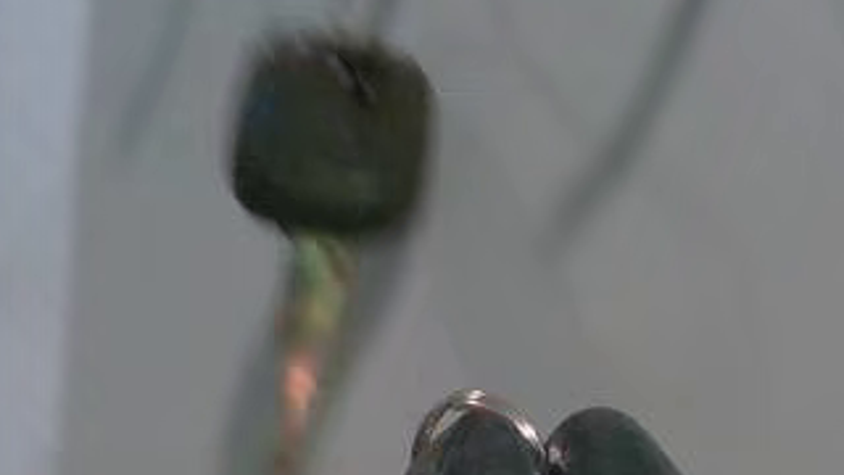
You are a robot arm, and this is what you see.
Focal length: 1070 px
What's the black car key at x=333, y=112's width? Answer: about 32mm
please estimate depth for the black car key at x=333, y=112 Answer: about 173mm
